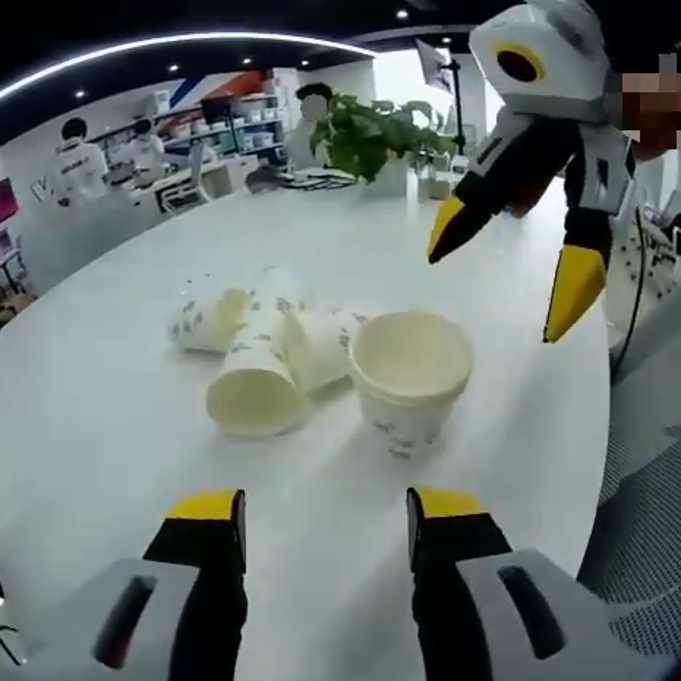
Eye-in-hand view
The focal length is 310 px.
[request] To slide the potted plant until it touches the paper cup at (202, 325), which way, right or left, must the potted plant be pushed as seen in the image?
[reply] left
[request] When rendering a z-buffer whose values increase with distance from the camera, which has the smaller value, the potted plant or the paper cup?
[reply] the paper cup
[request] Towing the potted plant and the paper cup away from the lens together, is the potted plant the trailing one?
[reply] no
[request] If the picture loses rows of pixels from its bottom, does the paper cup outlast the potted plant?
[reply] no
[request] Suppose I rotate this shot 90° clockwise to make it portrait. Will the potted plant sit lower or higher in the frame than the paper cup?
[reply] lower
